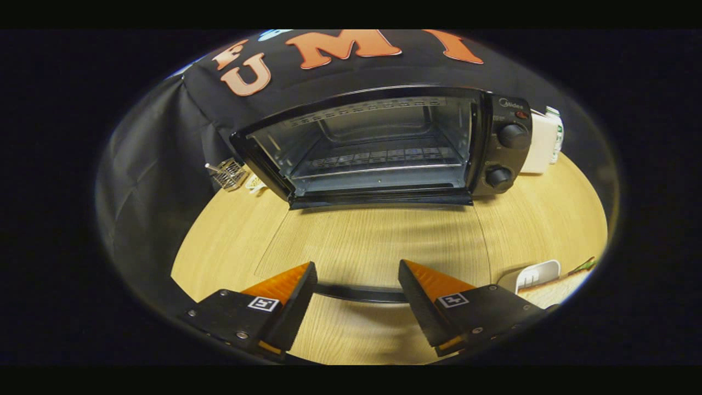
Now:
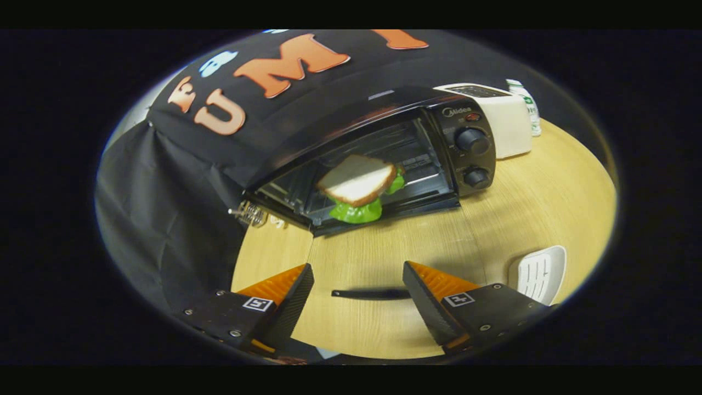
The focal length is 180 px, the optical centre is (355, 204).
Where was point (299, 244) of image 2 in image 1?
[268, 216]
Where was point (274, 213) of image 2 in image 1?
[256, 170]
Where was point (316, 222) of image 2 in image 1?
[299, 192]
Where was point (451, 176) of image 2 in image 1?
[474, 170]
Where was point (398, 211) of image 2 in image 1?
[400, 197]
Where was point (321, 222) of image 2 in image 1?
[305, 193]
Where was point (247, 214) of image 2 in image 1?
[223, 174]
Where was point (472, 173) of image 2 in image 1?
[497, 171]
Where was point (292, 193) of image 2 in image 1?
[285, 152]
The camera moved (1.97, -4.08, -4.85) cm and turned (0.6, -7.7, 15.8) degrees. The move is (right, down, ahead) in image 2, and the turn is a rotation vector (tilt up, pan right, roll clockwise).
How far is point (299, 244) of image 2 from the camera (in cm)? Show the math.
Match in image 1: (268, 216)
Lens distortion: too large to triangulate
Depth ≈ 41.7 cm
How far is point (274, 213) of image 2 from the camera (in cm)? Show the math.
Match in image 1: (256, 170)
Lens distortion: too large to triangulate
Depth ≈ 31.4 cm
